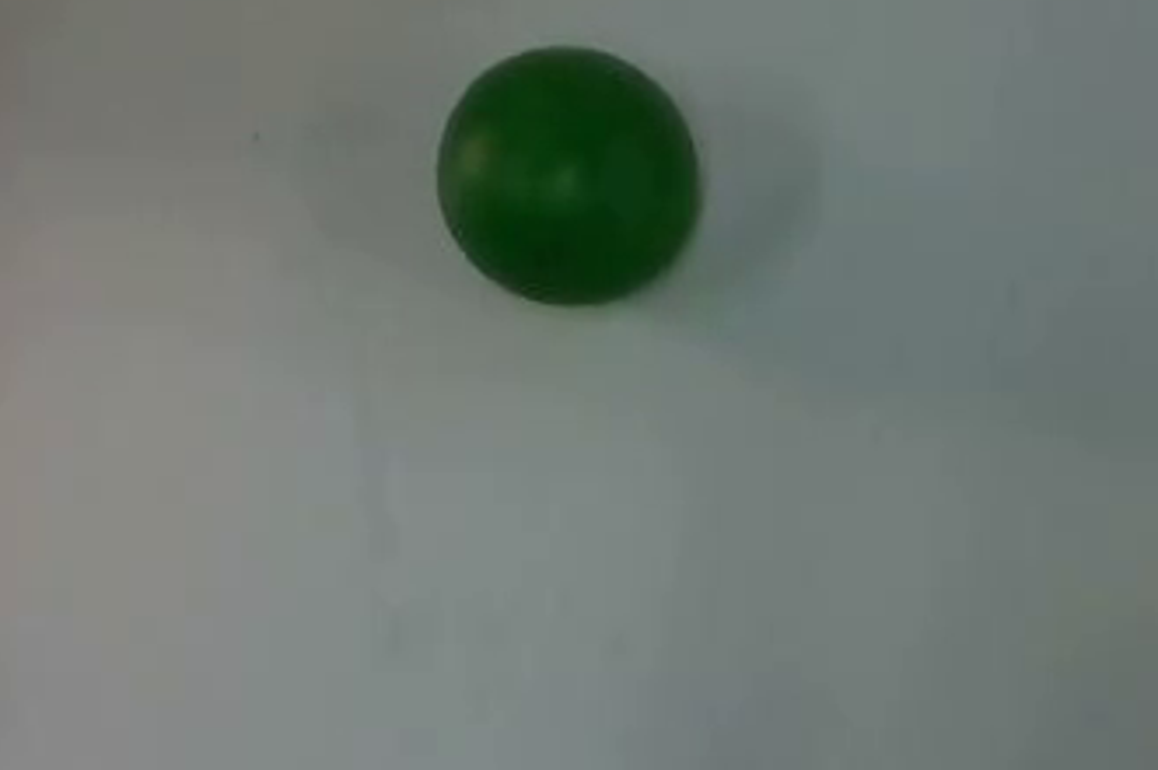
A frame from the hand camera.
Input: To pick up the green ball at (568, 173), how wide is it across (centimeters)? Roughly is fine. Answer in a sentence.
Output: Edge to edge, the green ball at (568, 173) spans 5 cm.
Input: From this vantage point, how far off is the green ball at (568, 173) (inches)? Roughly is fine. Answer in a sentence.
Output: Seen from the camera, the green ball at (568, 173) lies at a depth of 14 in.
